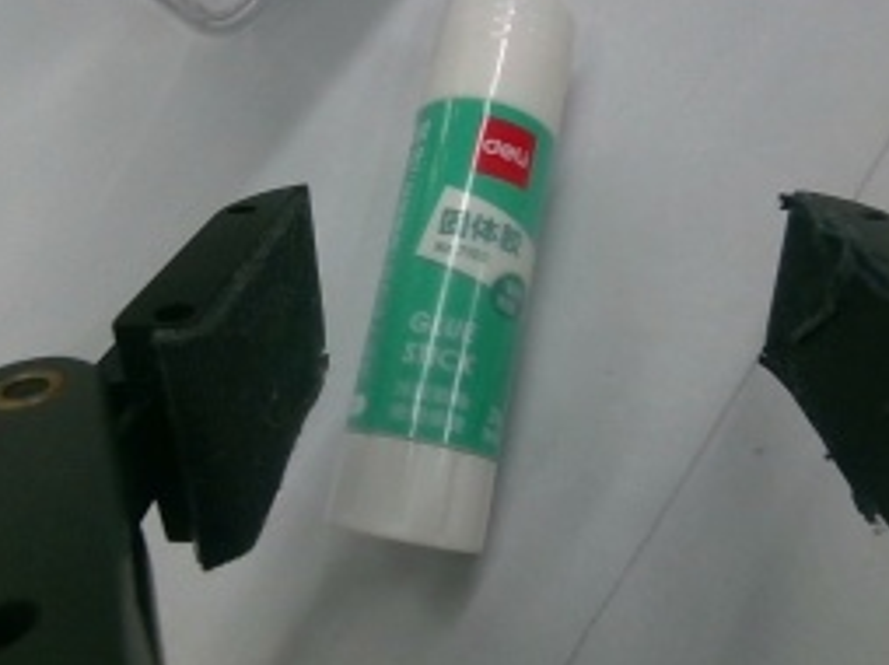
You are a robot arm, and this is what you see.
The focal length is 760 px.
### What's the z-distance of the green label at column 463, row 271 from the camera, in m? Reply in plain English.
The z-distance from the camera to the green label at column 463, row 271 is 0.118 meters.

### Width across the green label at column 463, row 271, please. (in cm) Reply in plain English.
A grasp on the green label at column 463, row 271 requires a jaw opening of about 2.3 centimeters.

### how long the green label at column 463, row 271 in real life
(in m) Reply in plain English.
In real life, the green label at column 463, row 271 is about 0.056 meters long.

